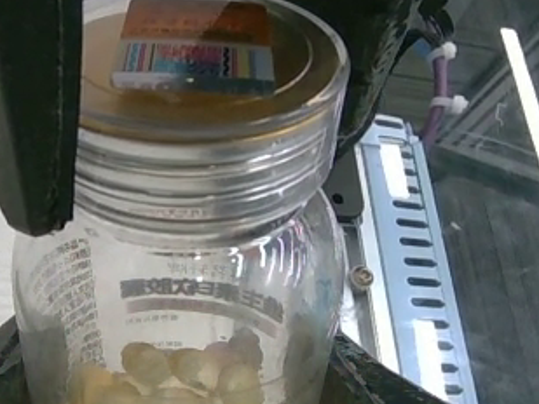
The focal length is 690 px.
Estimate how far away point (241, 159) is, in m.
0.074
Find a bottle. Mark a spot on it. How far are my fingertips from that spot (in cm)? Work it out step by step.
Where the fingertips would meet: pixel (177, 328), depth ≈ 14.9 cm
Bottle: pixel (178, 312), depth ≈ 8.7 cm
Forward = object depth - fingertip depth = 8.7 - 14.9 = -6.2 cm
Right of the fingertips ≈ 0.0 cm
Down from the fingertips ≈ -1.0 cm
Distance = √(forward² + right² + down²) = √((-6.2)² + 0.0² + (-1.0)²) = 6.3 cm
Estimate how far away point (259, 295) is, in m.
0.088
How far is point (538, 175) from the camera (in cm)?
39.0
